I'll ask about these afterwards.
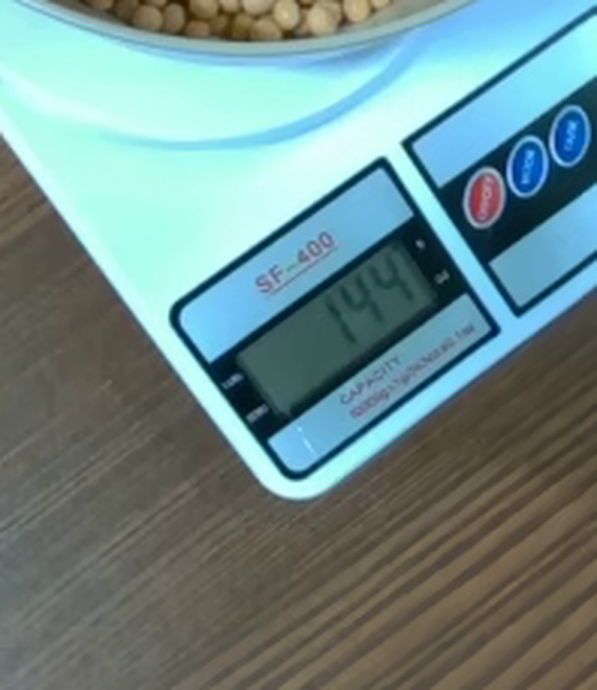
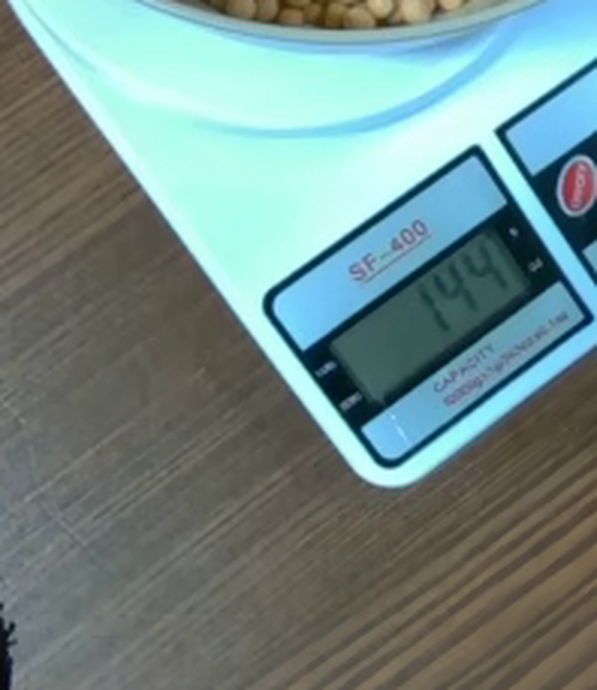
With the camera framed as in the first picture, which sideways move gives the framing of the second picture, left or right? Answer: Left
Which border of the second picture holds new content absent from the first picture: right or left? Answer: Left
